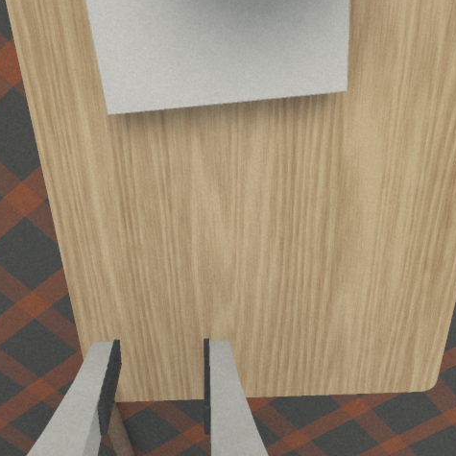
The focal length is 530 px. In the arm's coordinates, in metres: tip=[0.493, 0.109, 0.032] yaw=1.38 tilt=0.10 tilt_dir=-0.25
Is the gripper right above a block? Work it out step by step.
Block: at (217, 48)
Going straight down, the gripper lands at: (182, 148)
Offset right in the image ≈ 0.015 m
Offset up in the image ≈ 0.050 m
Image right, in the arm's axes = (cos(yaw), sin(yaw)) = (cos(1.38), sin(1.38)) = (0.190, 0.982)
Image up, in the arm's axes = (-sin(yaw), cos(yaw)) = (-0.982, 0.190)
Move = offset right × image right + offset up × image up = 0.015 × (0.190, 0.982) + 0.050 × (-0.982, 0.190) = (-0.046, 0.024) m
New position = tip + move = (0.493, 0.109) + (-0.046, 0.024) = (0.447, 0.133) m
Length of the move = √((-0.046)² + 0.024²) = 0.052 m
Lined up (within 0.02 m)? 0.052 ≥ 0.02, so no
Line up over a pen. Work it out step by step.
Pen: at (119, 434)
Going straight down, the gripper lands at: (182, 148)
Offset right in the image ≈ -0.041 m
Offset up in the image ≈ -0.182 m
Image right, in the arm's axes = (cos(yaw), sin(yaw)) = (cos(1.38), sin(1.38)) = (0.190, 0.982)
Image up, in the arm's axes = (-sin(yaw), cos(yaw)) = (-0.982, 0.190)
Move = offset right × image right + offset up × image up = -0.041 × (0.190, 0.982) + (-0.182) × (-0.982, 0.190) = (0.171, -0.075) m
New position = tip + move = (0.493, 0.109) + (0.171, -0.075) = (0.664, 0.034) m
Length of the move = √(0.171² + (-0.075)²) = 0.187 m
Lined up before the move (within 0.02 m)? 0.187 ≥ 0.02, so no
